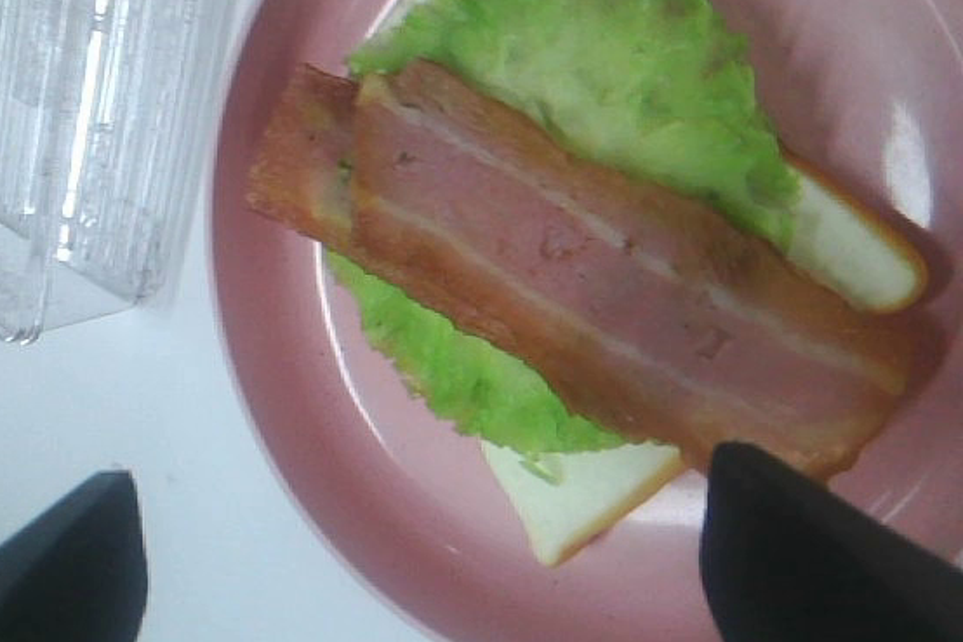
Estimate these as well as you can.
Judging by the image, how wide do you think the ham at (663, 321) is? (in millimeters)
Roughly 47 millimeters.
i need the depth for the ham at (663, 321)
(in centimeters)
Roughly 17.8 centimeters.
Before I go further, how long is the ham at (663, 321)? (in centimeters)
Roughly 15.4 centimeters.
